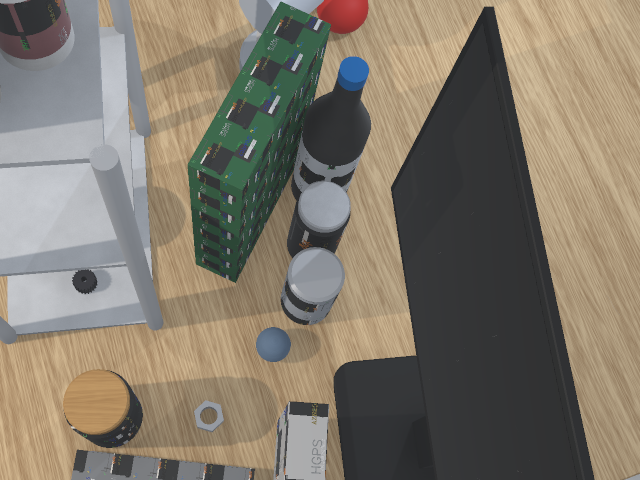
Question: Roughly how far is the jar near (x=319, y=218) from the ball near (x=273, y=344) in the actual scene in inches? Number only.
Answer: 6.6

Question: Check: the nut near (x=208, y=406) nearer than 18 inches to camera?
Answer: no

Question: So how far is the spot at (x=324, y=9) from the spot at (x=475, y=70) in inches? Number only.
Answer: 20.2

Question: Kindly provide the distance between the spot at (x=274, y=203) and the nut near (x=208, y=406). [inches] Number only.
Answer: 10.7

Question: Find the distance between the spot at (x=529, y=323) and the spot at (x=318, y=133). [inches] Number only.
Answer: 15.3

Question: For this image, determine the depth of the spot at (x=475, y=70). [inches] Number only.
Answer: 26.1

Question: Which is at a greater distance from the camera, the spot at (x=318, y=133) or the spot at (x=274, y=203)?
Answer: spot at (x=274, y=203)

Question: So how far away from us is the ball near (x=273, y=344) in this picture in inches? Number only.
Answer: 38.3

